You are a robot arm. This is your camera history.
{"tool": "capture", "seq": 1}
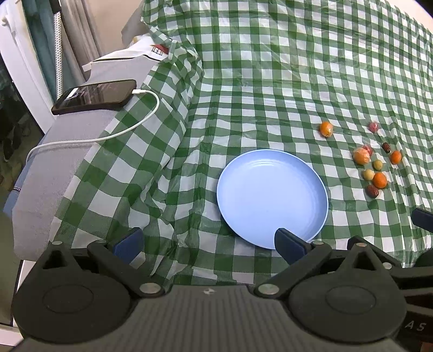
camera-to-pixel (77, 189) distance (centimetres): 20.0
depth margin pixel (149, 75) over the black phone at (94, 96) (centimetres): 7.9
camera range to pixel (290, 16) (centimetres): 42.6
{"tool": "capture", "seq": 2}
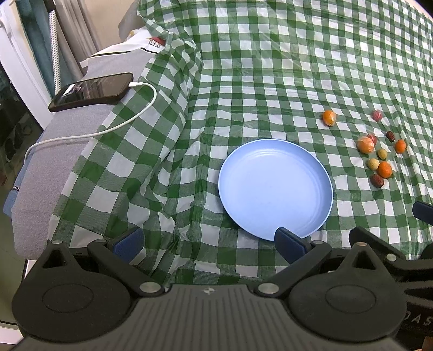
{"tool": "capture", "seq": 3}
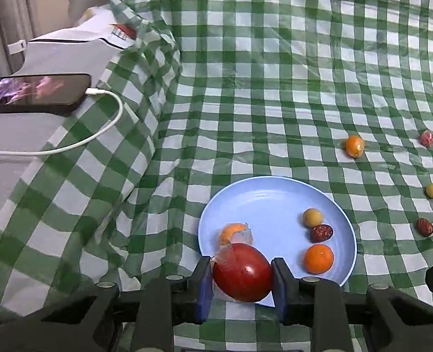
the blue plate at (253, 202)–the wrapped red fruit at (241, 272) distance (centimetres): 30.7
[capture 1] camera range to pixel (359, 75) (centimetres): 47.2
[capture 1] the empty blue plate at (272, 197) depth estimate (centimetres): 34.6
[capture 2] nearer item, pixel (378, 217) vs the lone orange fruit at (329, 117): pixel (378, 217)
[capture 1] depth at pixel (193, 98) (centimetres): 53.0
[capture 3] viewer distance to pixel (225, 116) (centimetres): 59.3
